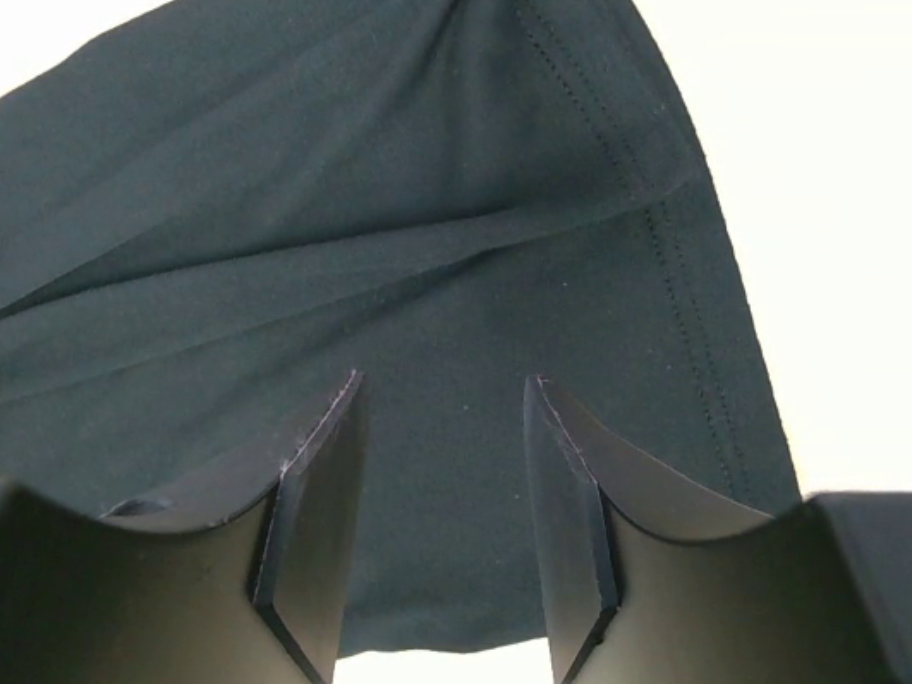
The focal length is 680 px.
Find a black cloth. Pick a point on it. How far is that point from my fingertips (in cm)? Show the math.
Where the fingertips would meet: pixel (441, 386), depth ≈ 14.9 cm
Black cloth: pixel (401, 155), depth ≈ 22.5 cm
Forward = object depth − fingertip depth = 22.5 − 14.9 = 7.6 cm
Right of the fingertips ≈ -1.5 cm
Down from the fingertips ≈ -6.8 cm
Total distance = √(forward² + right² + down²) = √(7.6² + (-1.5)² + (-6.8)²) = 10.3 cm
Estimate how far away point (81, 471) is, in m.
0.305
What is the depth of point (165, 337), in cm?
26.8
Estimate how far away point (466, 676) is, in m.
0.264
